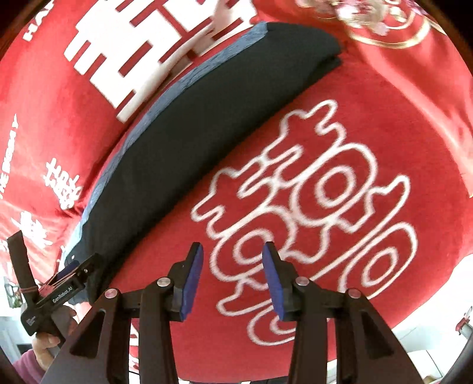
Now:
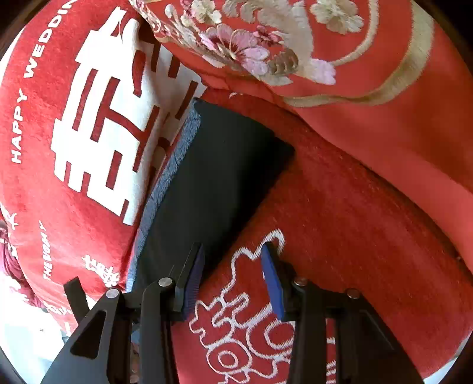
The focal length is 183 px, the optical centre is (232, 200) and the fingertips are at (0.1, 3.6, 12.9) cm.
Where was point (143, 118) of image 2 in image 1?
[192, 22]
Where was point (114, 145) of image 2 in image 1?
[149, 36]
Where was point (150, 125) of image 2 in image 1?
[197, 30]
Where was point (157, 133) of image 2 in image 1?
[194, 42]
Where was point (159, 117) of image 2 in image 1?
[207, 28]
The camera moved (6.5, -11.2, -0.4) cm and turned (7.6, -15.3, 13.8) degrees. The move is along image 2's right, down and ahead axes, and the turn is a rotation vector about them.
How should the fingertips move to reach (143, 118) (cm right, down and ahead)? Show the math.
Same point in image 1: (192, 22)
Lens distortion: too large to triangulate
Estimated depth ≈ 23.4 cm
Right of the camera ≈ -13.7 cm
Down from the camera ≈ -12.4 cm
From the fingertips = (right, down, depth) − fingertips = (-13.7, -12.4, 23.4) − (0.1, 3.6, 12.9) = (-13.8, -16.0, 10.5) cm
Between the fingers? no
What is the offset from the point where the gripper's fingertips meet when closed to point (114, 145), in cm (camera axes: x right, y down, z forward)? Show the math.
Same point in image 1: (149, 36)
Lens distortion: too large to triangulate
Estimated depth ≈ 24.8 cm
Right of the camera ≈ -19.7 cm
Down from the camera ≈ -9.2 cm
From the fingertips = (right, down, depth) − fingertips = (-19.7, -9.2, 24.8) − (0.1, 3.6, 12.9) = (-19.8, -12.8, 11.9) cm
Between the fingers? no
